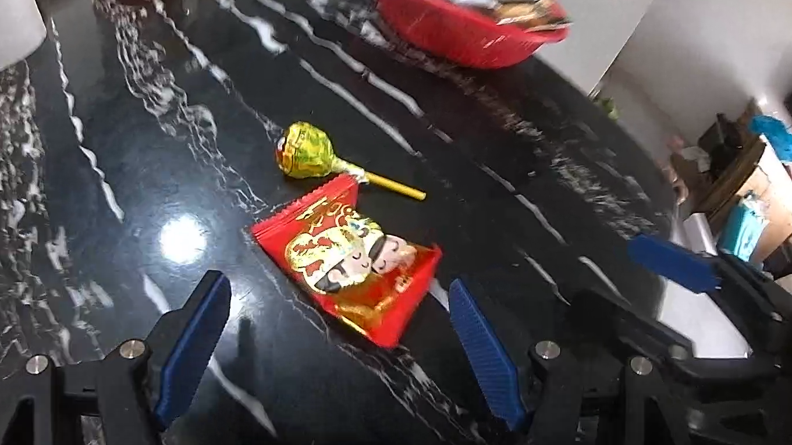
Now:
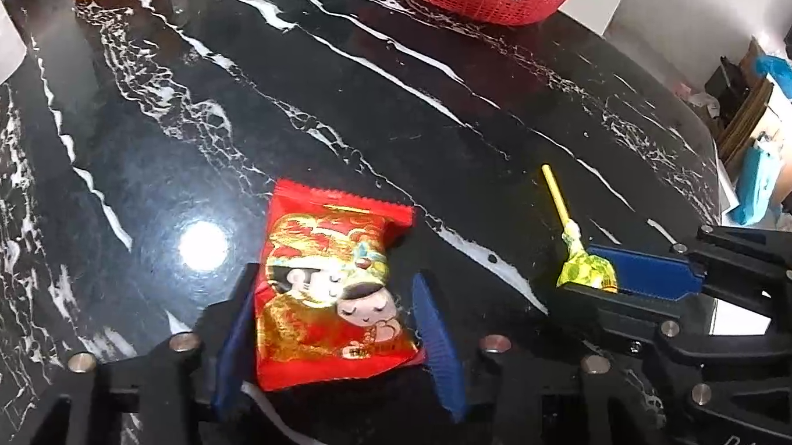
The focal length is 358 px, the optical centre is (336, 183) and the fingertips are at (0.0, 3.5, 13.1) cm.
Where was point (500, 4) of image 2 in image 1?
[469, 48]
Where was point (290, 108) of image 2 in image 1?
[268, 121]
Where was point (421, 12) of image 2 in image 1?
[399, 48]
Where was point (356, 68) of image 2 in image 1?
[329, 94]
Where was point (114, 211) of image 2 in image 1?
[112, 188]
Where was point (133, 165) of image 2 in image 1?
[132, 152]
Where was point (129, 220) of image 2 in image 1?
[123, 197]
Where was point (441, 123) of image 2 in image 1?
[393, 151]
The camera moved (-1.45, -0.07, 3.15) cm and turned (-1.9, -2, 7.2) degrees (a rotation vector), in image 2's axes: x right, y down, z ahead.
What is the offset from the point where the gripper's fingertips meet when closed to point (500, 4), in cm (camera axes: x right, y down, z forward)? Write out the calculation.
Match in image 1: (469, 48)
Lens distortion: too large to triangulate
Estimated depth ≈ 18.6 cm
Right of the camera ≈ 10.2 cm
Down from the camera ≈ -11.1 cm
Offset = (right, down, depth) − fingertips = (10.2, -11.1, 18.6) − (0.0, 3.5, 13.1) = (10.2, -14.6, 5.5) cm
Between the fingers? no
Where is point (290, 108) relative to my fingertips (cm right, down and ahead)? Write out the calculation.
Match in image 1: (268, 121)
Lens distortion: too large to triangulate
Estimated depth ≈ 17.0 cm
Right of the camera = (x − centre x) × depth ÷ focal length = (290 − 336) × 17.0 ÷ 358 = -2.2 cm
Down from the camera = (y − centre y) × depth ÷ focal length = (108 − 183) × 17.0 ÷ 358 = -3.6 cm
Offset = (right, down, depth) − fingertips = (-2.2, -3.6, 17.0) − (0.0, 3.5, 13.1) = (-2.2, -7.1, 3.9) cm
Between the fingers? no
